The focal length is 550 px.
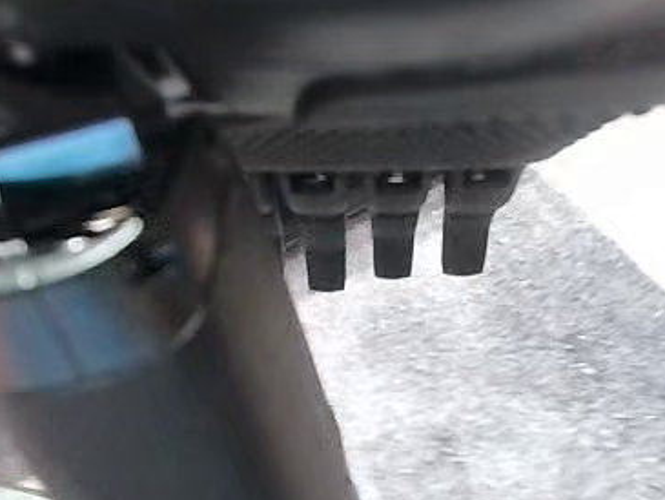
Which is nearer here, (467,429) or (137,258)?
(137,258)

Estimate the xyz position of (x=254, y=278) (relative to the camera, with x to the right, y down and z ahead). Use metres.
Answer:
(-0.010, 0.004, 0.071)

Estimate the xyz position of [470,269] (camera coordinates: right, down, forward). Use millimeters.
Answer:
(36, 5, 142)

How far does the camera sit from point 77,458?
0.06m

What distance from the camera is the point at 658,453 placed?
20.20 inches

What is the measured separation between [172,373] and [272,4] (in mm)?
39

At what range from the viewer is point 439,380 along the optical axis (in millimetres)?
595

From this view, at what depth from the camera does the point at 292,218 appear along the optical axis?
0.433ft

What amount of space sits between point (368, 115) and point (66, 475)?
55 millimetres

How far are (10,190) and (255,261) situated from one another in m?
0.03

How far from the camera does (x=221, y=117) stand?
66 millimetres

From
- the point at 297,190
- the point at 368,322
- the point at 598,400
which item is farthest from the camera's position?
the point at 368,322

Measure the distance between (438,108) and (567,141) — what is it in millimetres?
22

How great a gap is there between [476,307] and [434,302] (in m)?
0.05

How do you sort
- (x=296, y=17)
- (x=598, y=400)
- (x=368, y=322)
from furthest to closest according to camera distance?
(x=368, y=322)
(x=598, y=400)
(x=296, y=17)

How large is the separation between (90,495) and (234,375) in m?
0.02

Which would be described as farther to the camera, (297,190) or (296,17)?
(297,190)

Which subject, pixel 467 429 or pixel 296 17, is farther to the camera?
pixel 467 429

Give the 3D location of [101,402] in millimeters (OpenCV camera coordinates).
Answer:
(-25, 17, 59)

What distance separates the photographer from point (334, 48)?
56mm

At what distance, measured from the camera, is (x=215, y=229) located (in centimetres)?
6.5

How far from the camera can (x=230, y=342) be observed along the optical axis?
2.58 inches

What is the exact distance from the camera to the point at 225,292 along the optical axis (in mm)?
65
